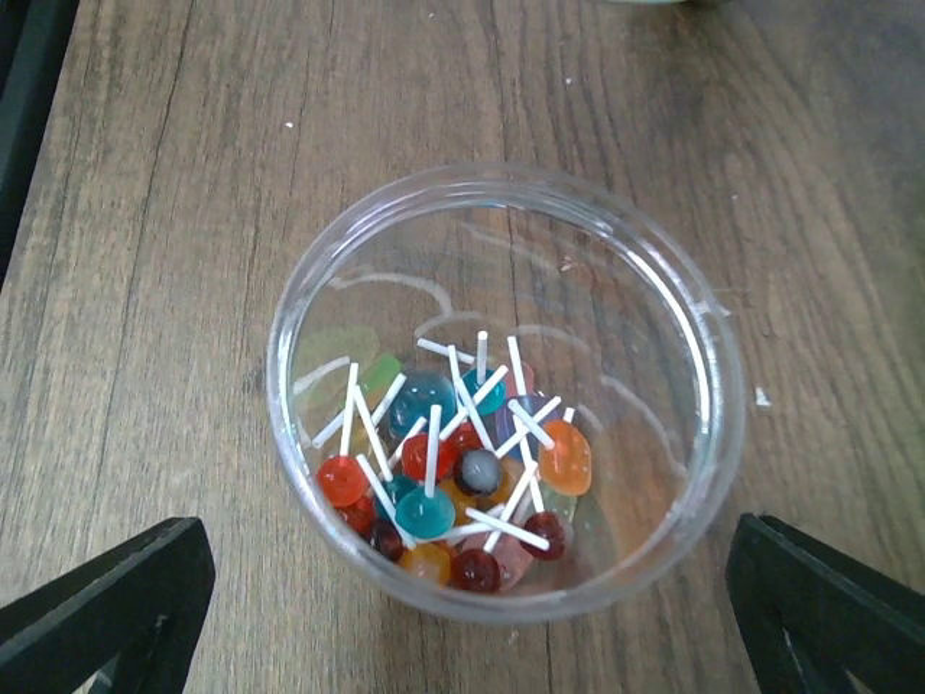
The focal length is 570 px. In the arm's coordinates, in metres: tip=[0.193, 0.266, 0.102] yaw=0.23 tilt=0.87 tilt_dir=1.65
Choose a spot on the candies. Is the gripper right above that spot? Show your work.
Candies: pixel (450, 463)
Going straight down, the gripper lands at: (427, 567)
Offset right in the image ≈ 0.005 m
Offset up in the image ≈ 0.027 m
Image right, in the arm's axes = (cos(yaw), sin(yaw)) = (cos(0.23), sin(0.23)) = (0.974, 0.228)
Image up, in the arm's axes = (-sin(yaw), cos(yaw)) = (-0.228, 0.974)
Move = offset right × image right + offset up × image up = 0.005 × (0.974, 0.228) + 0.027 × (-0.228, 0.974) = (-0.001, 0.027) m
Goal = tip + move = (0.193, 0.266) + (-0.001, 0.027) = (0.192, 0.293) m
Distance to move = √((-0.001)² + 0.027²) = 0.027 m
Lined up (within 0.02 m)? 0.027 ≥ 0.02, so no
